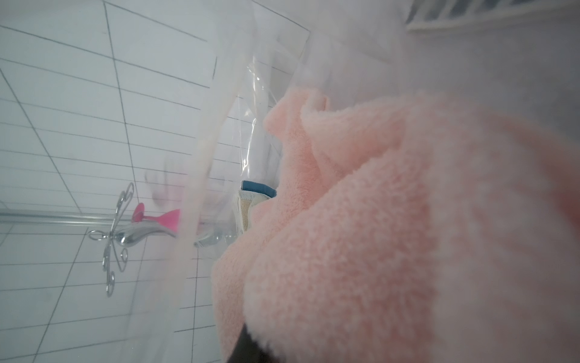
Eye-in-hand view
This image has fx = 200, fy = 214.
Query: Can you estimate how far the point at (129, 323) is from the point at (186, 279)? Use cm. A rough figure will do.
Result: ~17 centimetres
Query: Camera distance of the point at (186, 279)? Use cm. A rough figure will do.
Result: ~67 centimetres
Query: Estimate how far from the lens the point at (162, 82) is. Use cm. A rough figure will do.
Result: ~38 centimetres
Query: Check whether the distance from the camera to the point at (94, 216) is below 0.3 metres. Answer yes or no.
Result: no
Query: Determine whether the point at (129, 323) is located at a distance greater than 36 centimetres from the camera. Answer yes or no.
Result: yes
